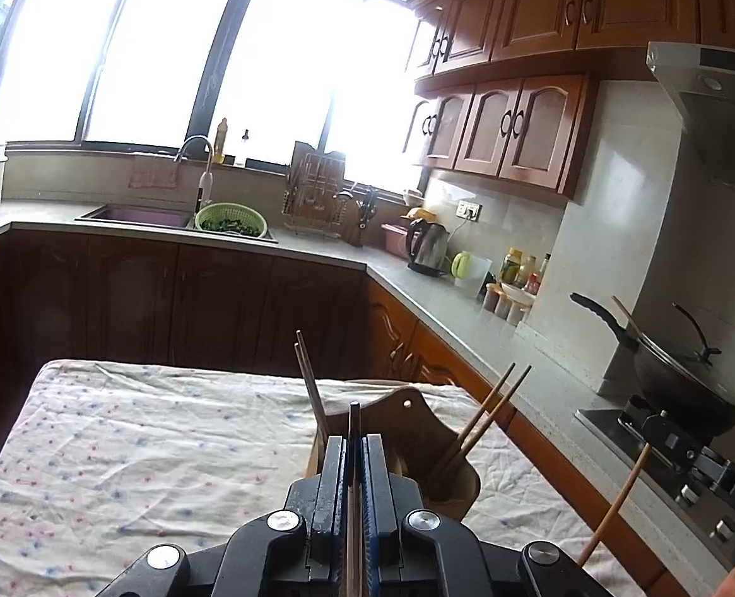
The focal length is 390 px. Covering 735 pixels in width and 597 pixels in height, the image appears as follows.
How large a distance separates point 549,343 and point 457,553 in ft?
3.676

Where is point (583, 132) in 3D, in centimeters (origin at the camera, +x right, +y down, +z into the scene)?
(64.6, -51.7, 97.0)

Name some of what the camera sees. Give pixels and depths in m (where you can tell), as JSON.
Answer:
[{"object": "wok", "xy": [684, 381]}, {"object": "sink", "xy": [135, 217]}, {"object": "green colander", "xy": [231, 224]}, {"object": "kettle", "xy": [429, 242], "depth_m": 1.654}, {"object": "white flowered cloth", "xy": [129, 457], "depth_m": 0.362}, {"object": "wooden utensil holder", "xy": [448, 476], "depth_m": 0.333}]

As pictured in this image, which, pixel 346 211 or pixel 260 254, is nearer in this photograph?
pixel 260 254

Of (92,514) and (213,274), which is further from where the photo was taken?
(213,274)

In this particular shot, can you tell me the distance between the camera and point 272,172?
180.2 cm

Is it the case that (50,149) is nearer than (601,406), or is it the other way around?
(601,406)

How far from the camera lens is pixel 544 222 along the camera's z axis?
4.660 ft

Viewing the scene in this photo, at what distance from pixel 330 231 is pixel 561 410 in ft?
4.517

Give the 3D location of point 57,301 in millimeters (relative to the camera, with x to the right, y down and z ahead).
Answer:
(-1152, -30, 1122)

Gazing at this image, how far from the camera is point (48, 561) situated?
0.640 feet

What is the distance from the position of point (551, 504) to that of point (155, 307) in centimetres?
136.9

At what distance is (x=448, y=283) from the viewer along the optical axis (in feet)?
5.316

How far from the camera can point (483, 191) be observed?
1.803m

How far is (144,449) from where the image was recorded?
383mm

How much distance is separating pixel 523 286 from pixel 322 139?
4.322 feet

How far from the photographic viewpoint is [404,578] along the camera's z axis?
2.33 inches

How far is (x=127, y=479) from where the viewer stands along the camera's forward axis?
0.332m
